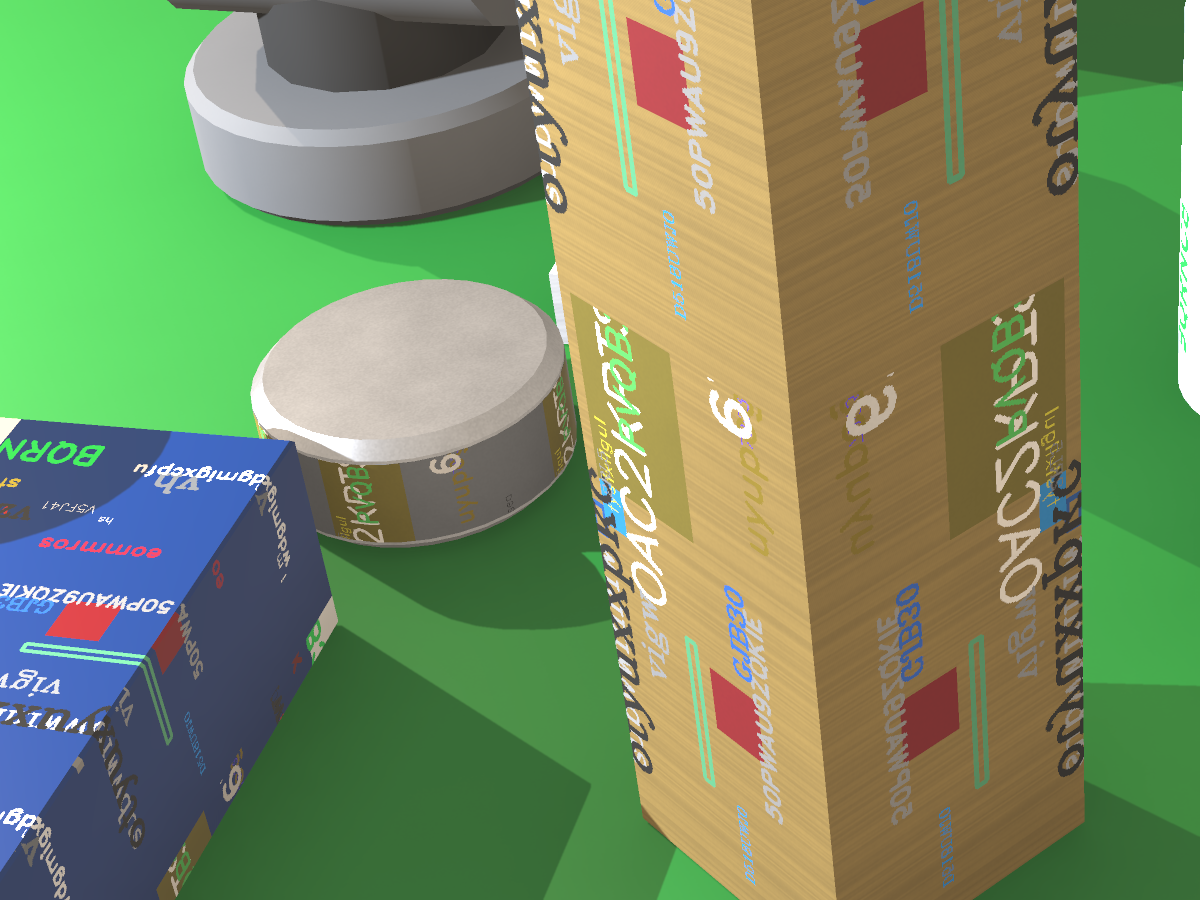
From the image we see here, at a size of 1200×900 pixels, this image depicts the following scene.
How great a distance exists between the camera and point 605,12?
0.398 m

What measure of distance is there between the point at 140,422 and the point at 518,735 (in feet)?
0.619

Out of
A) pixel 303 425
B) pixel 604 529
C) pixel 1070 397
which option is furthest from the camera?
pixel 303 425

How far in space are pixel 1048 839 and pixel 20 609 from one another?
0.230m

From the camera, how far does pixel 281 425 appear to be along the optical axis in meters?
0.623

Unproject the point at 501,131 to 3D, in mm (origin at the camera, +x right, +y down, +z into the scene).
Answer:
(-31, -101, 762)

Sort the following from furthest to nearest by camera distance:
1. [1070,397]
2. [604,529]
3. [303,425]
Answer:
[303,425] > [604,529] > [1070,397]

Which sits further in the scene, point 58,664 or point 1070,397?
point 58,664

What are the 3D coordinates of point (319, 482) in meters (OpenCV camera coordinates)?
(-0.073, 0.008, 0.620)

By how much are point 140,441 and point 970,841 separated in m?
0.223

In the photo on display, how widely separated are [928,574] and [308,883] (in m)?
0.169

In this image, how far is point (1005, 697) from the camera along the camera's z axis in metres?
0.480

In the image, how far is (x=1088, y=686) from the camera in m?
0.554

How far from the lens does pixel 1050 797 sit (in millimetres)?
505

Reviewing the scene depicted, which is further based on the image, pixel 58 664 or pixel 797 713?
pixel 58 664

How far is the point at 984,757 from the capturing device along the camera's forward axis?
0.484 m

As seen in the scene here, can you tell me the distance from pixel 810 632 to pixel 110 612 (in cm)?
17.3

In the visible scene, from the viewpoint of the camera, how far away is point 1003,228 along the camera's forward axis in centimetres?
41.9

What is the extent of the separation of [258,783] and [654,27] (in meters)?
0.245

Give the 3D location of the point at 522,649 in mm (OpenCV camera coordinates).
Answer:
(-19, 49, 590)

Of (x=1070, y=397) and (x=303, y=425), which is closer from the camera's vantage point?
(x=1070, y=397)

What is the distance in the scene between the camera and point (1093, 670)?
1.830 feet

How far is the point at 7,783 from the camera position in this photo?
48.5 cm
